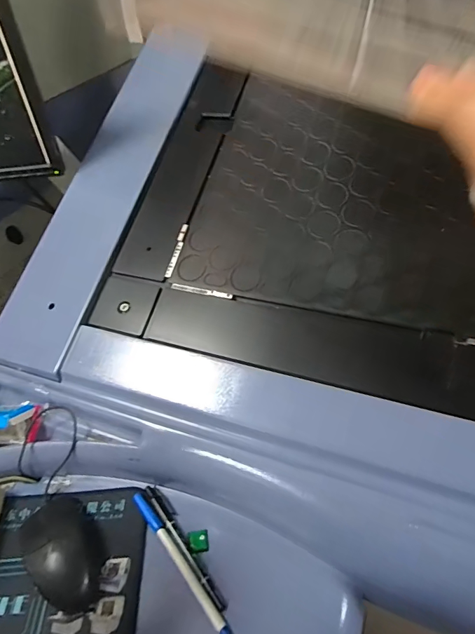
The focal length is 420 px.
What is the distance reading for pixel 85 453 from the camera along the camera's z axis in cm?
46.5

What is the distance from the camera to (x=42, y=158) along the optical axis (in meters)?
0.615

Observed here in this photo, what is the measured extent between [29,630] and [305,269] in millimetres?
445

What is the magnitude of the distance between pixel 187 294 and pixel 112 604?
32.2 centimetres

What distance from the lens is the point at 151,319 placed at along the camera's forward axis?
0.500 meters

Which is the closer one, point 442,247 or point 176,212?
point 442,247

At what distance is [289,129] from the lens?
56.2 centimetres

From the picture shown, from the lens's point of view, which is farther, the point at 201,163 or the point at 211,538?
the point at 201,163

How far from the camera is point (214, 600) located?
0.380 metres

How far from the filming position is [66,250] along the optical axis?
0.622 meters

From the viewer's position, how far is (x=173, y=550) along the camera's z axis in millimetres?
415

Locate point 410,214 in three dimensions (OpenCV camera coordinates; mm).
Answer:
(193, -114, 465)

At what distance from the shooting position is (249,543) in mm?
436

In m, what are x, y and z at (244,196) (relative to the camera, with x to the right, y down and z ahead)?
(0.009, -0.156, 0.539)

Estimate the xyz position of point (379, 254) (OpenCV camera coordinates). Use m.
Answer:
(0.155, -0.068, 0.457)

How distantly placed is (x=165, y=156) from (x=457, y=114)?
45.1cm

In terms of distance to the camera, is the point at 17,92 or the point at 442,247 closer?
the point at 442,247

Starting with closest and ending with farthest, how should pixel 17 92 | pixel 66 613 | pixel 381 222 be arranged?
pixel 66 613 → pixel 381 222 → pixel 17 92

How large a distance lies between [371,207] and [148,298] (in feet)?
0.937

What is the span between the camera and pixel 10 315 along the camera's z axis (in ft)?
1.868

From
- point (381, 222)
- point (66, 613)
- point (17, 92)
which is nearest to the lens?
point (66, 613)

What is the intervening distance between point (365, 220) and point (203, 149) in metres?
0.254

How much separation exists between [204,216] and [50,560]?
0.413m
